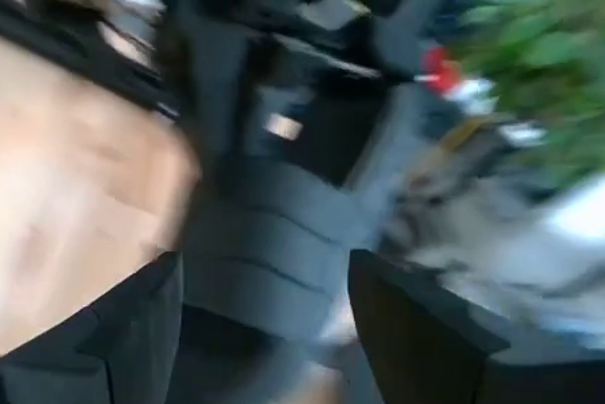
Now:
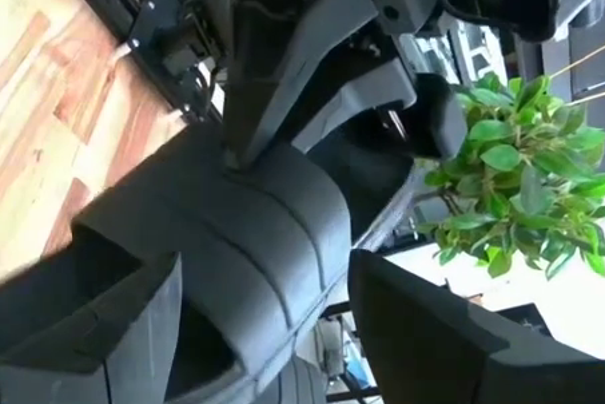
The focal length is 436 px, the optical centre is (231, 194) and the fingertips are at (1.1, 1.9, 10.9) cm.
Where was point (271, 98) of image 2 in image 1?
[200, 118]
